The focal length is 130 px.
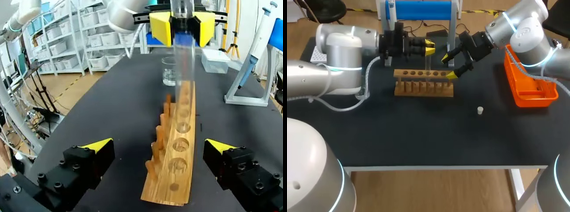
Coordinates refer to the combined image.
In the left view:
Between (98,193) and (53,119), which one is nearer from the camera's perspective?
(98,193)

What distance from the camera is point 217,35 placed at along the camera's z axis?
5.288ft

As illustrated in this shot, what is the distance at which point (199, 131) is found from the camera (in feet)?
0.853

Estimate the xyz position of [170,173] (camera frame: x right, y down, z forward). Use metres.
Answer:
(0.030, 0.077, 0.126)

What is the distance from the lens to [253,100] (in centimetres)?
27.7

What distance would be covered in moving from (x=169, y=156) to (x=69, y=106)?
1950mm

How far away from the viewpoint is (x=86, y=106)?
38.7cm

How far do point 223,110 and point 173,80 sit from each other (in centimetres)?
18.7

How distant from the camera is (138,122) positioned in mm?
309

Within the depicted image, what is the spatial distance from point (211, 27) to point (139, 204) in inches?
10.06

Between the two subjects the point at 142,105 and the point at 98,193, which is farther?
the point at 142,105

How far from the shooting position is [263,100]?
25.8cm

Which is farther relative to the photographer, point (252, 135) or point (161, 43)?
point (161, 43)

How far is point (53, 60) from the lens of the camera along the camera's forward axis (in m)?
2.815

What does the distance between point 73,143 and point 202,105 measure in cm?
35.8

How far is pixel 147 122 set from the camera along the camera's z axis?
0.306 meters

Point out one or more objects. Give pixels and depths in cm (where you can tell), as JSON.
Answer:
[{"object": "glass beaker", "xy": [170, 72]}, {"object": "pipette", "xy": [257, 45], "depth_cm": 15.1}, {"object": "pale box", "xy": [214, 62], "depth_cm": 41.8}]

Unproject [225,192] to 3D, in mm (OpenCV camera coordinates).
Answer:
(135, 156, 145)
